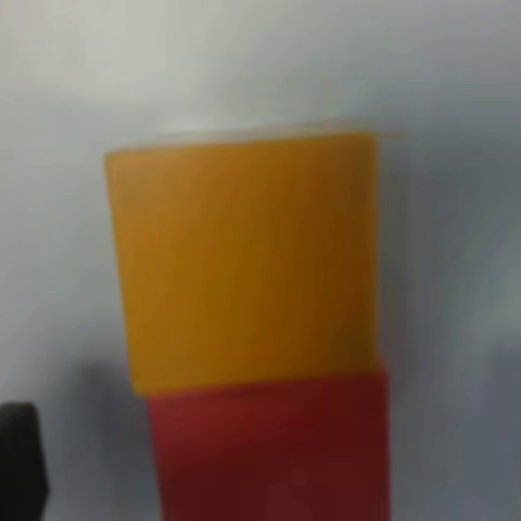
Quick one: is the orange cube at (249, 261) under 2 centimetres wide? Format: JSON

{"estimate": false}

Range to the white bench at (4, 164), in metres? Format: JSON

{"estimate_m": 0.135}

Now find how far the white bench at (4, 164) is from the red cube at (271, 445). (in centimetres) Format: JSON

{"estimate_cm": 7.7}

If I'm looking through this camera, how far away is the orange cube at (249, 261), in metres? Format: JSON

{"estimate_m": 0.105}

